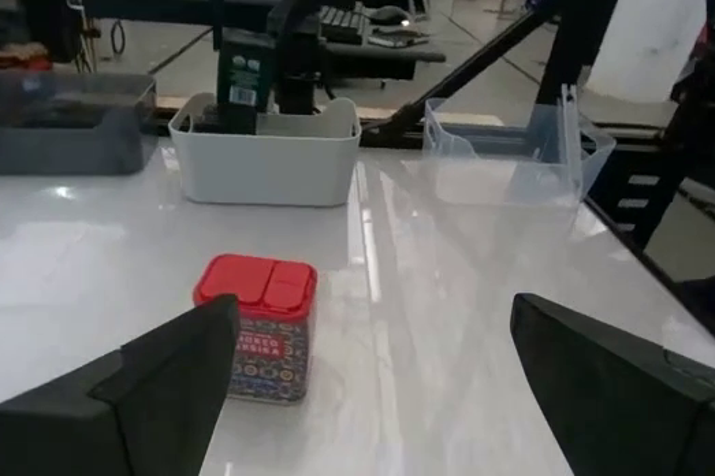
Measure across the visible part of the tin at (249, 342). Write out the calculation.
Actual size ≈ 9.1 cm
Edge pixels: (244, 399), (258, 257)
Apparent size = √((258 - 244)² + (399 - 257)²) = 143 px
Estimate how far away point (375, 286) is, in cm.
37.9
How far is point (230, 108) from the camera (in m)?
0.469
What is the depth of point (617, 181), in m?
0.666
